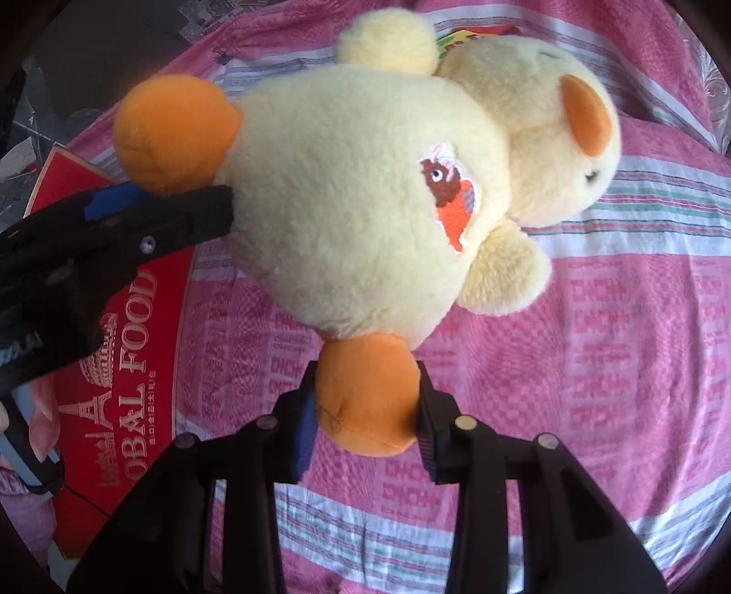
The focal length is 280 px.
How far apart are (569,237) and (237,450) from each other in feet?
0.62

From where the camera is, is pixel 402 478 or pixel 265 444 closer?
pixel 265 444

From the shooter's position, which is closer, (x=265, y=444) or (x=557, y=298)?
(x=265, y=444)

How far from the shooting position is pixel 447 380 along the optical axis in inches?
6.02

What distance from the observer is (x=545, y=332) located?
0.13m

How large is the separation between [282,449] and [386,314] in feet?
0.18

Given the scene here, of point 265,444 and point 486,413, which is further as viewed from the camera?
point 486,413

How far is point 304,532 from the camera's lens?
0.17 meters

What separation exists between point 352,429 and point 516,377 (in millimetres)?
100

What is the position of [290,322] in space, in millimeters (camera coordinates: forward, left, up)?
(217, 60, -19)

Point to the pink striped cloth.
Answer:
(617, 365)

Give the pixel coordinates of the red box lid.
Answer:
(113, 343)

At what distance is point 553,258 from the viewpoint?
5.42 inches

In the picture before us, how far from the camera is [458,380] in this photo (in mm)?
150

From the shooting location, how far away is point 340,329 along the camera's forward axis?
0.10m

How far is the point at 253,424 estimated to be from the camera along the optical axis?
0.07 m

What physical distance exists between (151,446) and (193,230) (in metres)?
0.34

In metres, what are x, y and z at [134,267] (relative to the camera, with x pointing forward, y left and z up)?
(0.060, 0.067, 0.009)

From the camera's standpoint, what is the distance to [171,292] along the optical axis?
0.28 meters
